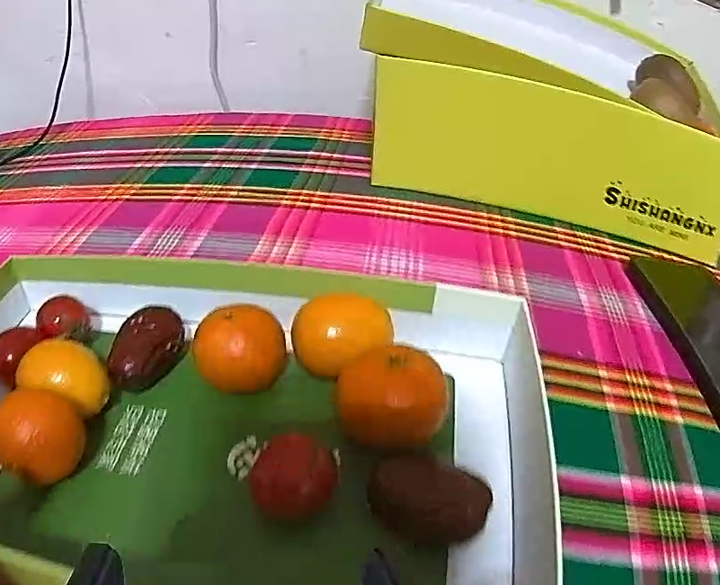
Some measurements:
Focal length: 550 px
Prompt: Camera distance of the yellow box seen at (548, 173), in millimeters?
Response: 362 millimeters

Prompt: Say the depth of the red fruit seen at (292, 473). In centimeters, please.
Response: 16.1 centimeters

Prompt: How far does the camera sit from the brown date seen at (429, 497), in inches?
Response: 6.2 inches

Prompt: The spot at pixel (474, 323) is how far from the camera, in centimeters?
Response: 23.1 centimeters

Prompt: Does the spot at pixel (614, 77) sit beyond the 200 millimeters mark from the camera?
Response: yes

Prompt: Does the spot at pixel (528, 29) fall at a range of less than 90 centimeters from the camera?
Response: yes

